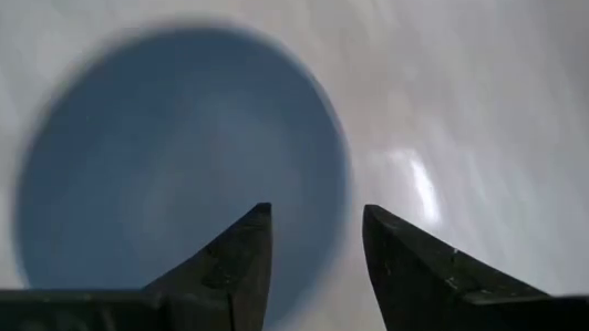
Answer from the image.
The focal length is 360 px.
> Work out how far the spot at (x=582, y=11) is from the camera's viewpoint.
About 0.25 metres
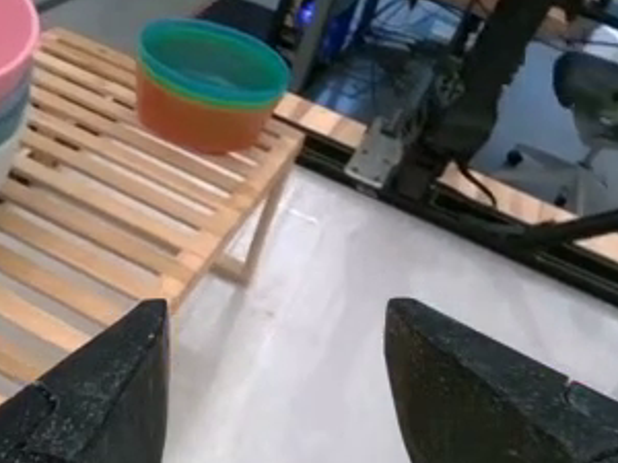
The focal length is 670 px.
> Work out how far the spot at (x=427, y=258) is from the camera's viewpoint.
About 0.81 metres
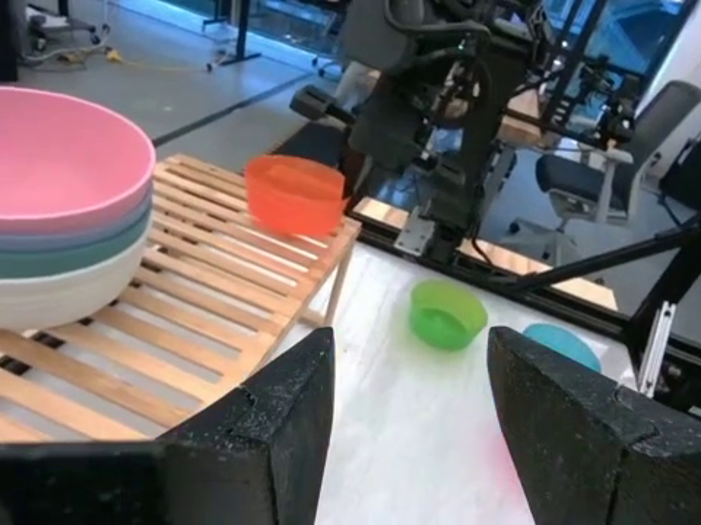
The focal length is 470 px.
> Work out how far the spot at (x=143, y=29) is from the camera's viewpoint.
About 4.79 metres
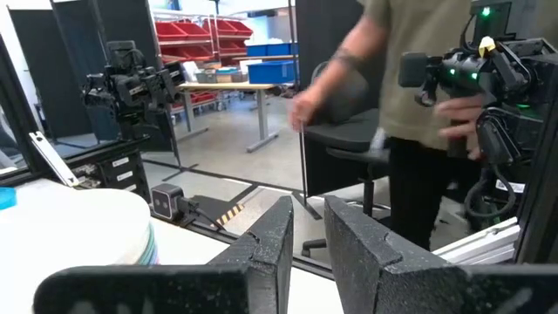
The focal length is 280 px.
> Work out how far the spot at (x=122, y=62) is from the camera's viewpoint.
About 0.65 metres
